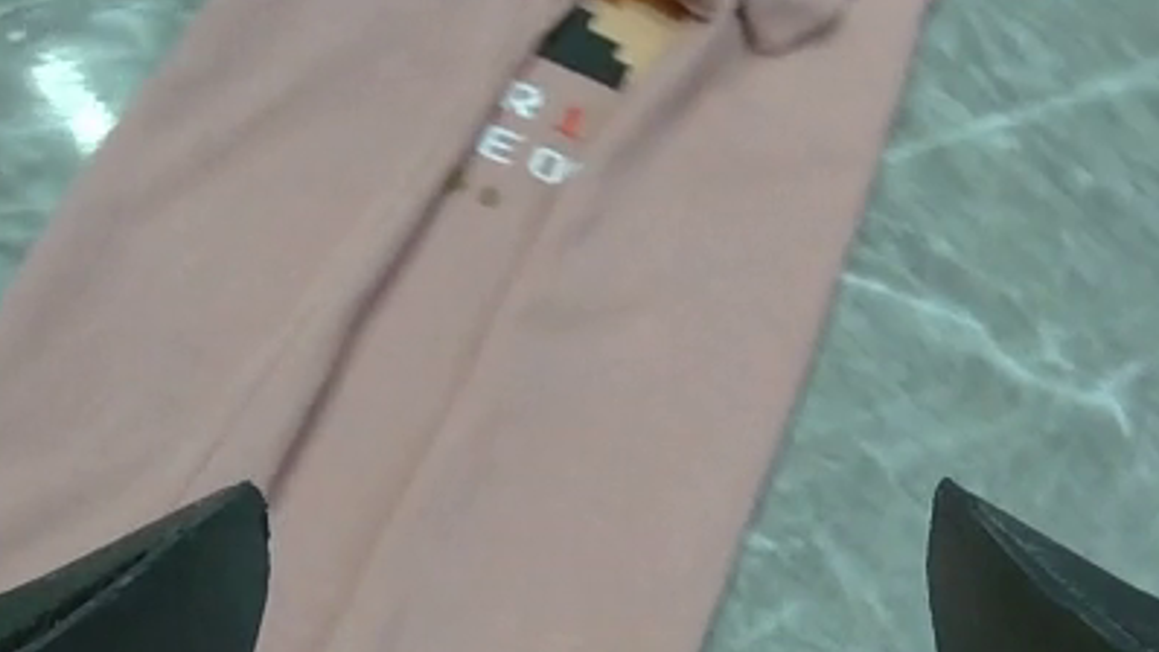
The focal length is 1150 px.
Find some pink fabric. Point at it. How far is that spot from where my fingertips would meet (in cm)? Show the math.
Where the fingertips would meet: pixel (590, 517), depth ≈ 14.9 cm
Pink fabric: pixel (502, 411), depth ≈ 39.0 cm
Forward = object depth - fingertip depth = 39.0 - 14.9 = 24.1 cm
Right of the fingertips ≈ -3.9 cm
Down from the fingertips ≈ -0.6 cm
Straight-line distance = √(forward² + right² + down²) = √(24.1² + (-3.9)² + (-0.6)²) = 24.4 cm
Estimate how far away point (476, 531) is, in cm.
37.7
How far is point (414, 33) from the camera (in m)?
0.42
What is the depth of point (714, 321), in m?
0.42
